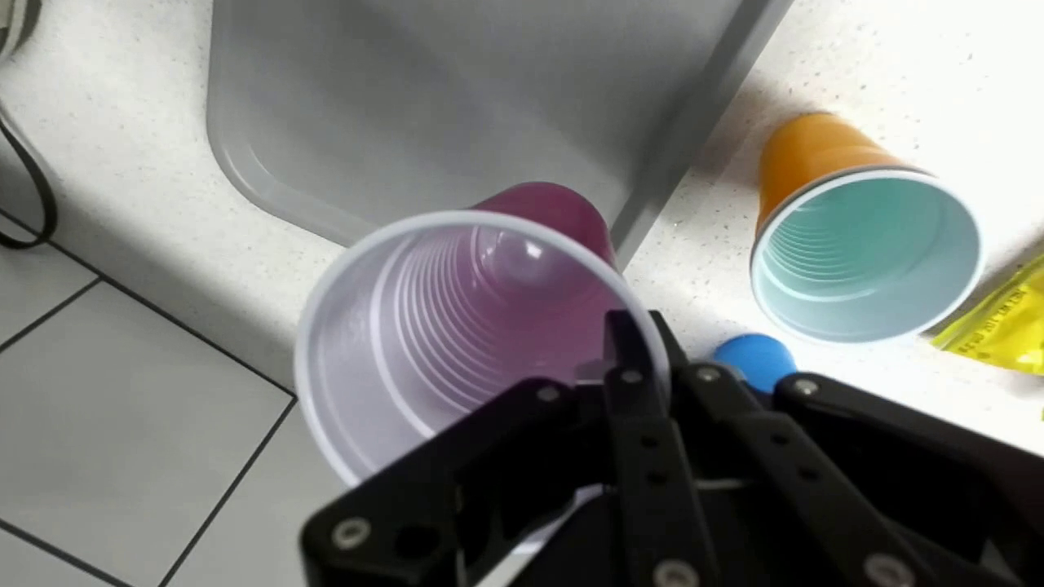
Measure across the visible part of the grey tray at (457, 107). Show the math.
True span ≈ 34.7 cm
Opposite edges: (207, 134), (706, 134)
Span in the image = 706 − 207 = 499 px
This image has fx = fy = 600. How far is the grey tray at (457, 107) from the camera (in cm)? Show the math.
Depth = focal length × true span / span in the image = 600 × 34.7 / 499 = 41.7 cm
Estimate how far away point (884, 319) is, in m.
0.292
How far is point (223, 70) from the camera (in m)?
0.405
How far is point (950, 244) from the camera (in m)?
0.263
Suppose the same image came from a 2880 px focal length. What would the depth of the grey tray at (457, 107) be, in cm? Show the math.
Depth = focal length × true span / span in the image = 2880 × 34.7 / 499 = 200.3 cm
